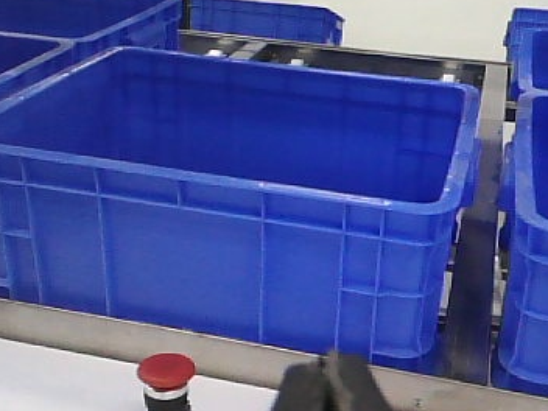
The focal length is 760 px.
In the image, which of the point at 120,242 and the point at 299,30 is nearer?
the point at 120,242

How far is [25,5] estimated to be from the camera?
1272mm

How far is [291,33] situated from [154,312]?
171.6 centimetres

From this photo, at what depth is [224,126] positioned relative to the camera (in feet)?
2.96

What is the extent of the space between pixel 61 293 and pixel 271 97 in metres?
0.33

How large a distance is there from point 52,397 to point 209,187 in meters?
0.21

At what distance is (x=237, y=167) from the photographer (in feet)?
3.01

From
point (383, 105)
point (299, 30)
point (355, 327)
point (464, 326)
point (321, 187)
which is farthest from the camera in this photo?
point (299, 30)

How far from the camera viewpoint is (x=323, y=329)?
62.2 centimetres

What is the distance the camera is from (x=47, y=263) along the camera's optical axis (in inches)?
26.58

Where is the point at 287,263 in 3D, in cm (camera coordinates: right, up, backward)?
(1.0, -4.6, -60.3)

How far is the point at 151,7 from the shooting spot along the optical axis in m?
1.19

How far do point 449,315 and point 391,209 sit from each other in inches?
6.79

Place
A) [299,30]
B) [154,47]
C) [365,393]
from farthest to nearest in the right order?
[299,30] → [154,47] → [365,393]

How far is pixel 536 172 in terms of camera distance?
0.82m

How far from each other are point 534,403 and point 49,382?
0.39 meters

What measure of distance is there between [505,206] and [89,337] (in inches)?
14.67

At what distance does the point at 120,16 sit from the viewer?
1.21m

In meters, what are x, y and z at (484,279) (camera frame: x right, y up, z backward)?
(0.203, -0.071, -0.728)

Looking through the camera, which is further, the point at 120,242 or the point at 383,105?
the point at 383,105

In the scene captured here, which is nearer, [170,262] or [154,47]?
[170,262]

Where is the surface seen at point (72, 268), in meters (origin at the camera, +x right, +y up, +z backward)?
(-0.172, -0.054, -0.669)

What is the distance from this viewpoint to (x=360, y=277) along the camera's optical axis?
589mm
